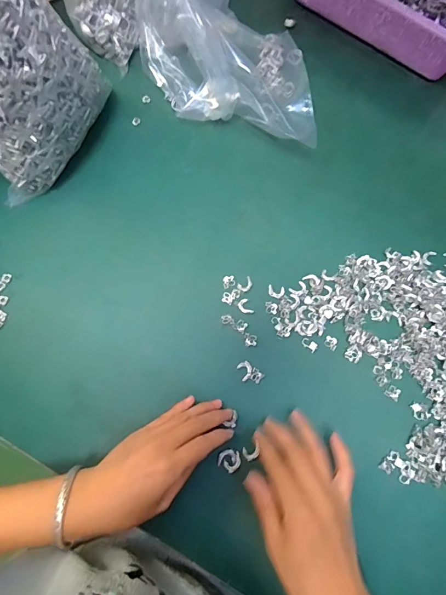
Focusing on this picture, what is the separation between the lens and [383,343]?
39.3 cm

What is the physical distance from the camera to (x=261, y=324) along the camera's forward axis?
399mm

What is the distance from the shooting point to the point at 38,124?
0.356 m

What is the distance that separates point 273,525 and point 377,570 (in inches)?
5.14

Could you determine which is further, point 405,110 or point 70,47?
point 405,110

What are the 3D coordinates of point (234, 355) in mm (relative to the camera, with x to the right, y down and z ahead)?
(13, 63, 391)

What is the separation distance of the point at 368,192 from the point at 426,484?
33.3cm

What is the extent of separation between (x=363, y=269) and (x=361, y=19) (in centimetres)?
37.5

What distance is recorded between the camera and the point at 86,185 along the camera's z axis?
43.9cm

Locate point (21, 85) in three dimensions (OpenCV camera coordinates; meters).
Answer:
(-0.179, -0.189, 0.321)

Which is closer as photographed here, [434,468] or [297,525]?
[297,525]

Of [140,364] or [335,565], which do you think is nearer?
[335,565]

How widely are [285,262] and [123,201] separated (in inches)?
8.21

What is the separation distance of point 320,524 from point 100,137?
47.8 cm

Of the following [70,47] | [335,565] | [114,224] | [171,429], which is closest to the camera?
[335,565]

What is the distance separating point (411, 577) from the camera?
1.099 ft

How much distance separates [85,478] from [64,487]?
0.65 inches

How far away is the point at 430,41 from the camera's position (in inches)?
19.19

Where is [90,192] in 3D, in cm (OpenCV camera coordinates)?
(-16.1, -12.8, 43.8)

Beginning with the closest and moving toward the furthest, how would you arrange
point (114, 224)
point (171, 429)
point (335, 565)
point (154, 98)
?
point (335, 565)
point (171, 429)
point (114, 224)
point (154, 98)

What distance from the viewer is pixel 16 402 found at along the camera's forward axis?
371mm

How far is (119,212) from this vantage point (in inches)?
17.09

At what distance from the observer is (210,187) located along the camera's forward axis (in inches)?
17.84
